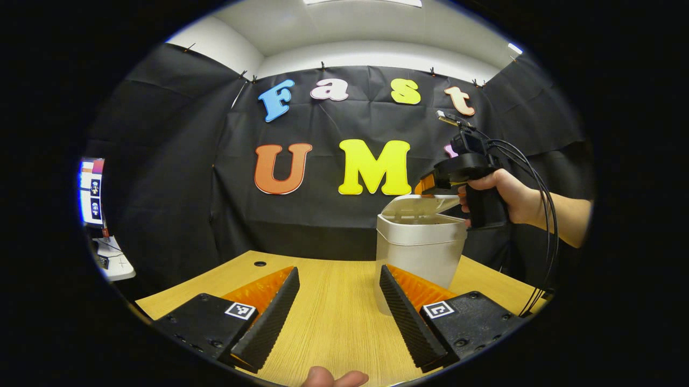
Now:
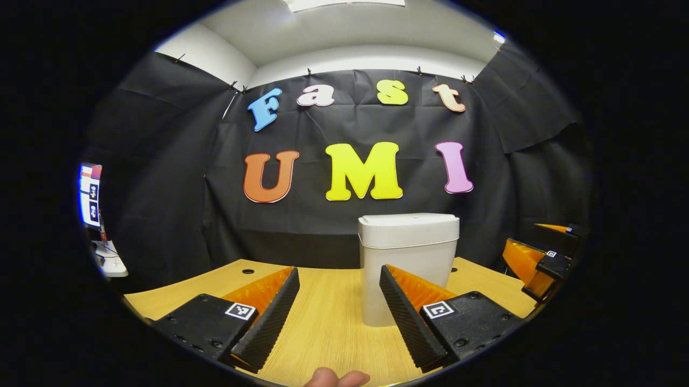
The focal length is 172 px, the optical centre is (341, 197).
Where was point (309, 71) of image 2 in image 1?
[322, 64]
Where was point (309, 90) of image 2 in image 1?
[322, 83]
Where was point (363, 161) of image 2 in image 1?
[375, 158]
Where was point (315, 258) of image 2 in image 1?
[328, 250]
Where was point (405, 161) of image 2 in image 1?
[415, 160]
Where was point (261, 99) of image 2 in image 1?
[273, 89]
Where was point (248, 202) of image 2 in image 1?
[259, 193]
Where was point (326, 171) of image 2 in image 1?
[339, 165]
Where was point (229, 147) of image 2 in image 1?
[239, 136]
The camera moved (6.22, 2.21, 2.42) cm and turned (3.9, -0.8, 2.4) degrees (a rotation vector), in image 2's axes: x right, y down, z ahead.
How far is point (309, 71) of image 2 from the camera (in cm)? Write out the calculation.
In image 1: (322, 64)
Lens distortion: too large to triangulate
Depth by eye ≈ 80.9 cm
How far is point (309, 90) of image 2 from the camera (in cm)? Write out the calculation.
In image 1: (322, 83)
Lens distortion: too large to triangulate
Depth by eye ≈ 79.5 cm
